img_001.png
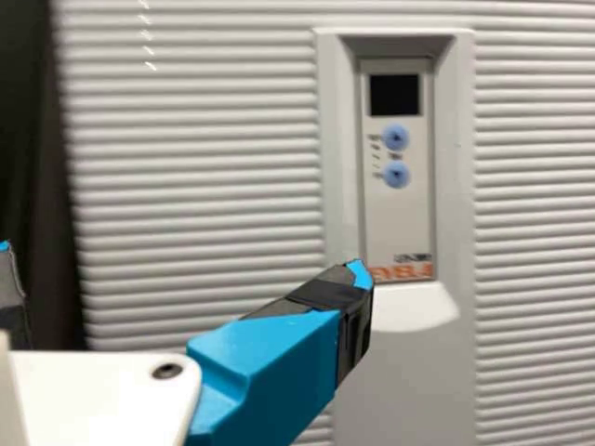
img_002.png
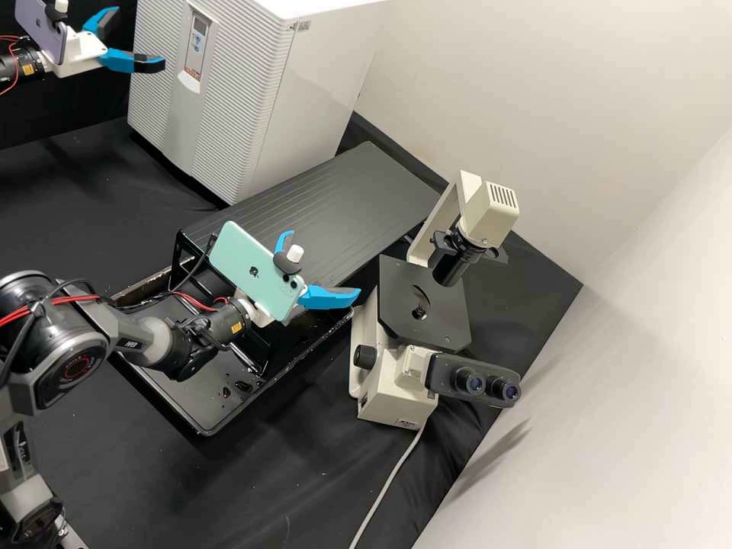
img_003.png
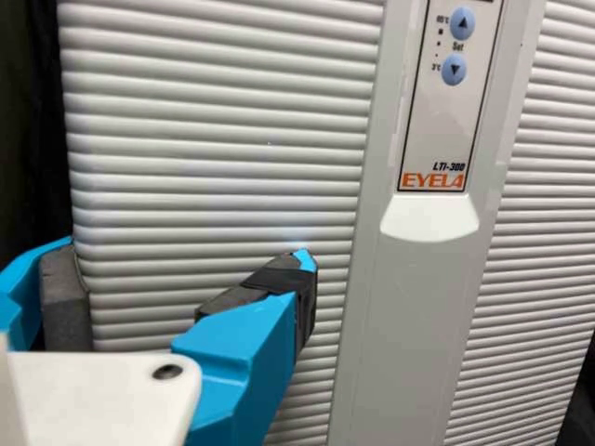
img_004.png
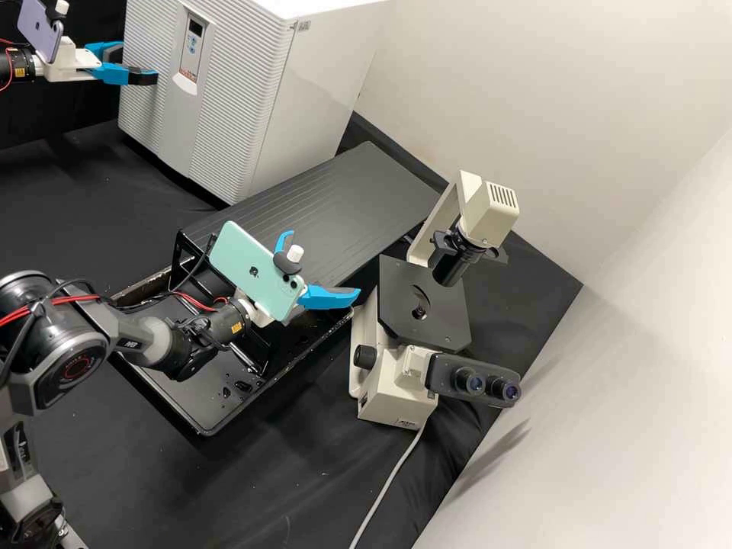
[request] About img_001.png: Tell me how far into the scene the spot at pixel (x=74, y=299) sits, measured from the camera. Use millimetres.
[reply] 218
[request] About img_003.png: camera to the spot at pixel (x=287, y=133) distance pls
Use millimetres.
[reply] 133
